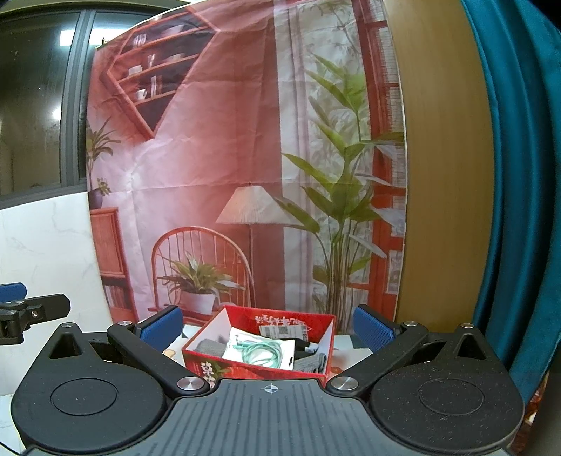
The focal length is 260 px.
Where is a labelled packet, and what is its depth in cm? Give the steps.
Pixel: (282, 329)
Endpoints: (259, 333), (307, 333)
Size in pixels = 307 - 259 = 48 px
Actual size ≈ 13.4 cm
Distance from the camera = focal length · actual size / size in pixels = 260 · 13.4 / 48 = 72.6 cm
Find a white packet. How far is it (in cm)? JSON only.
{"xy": [263, 352], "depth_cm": 54.4}
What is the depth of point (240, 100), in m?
0.770
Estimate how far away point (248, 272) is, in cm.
92.1
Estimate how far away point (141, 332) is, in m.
0.088
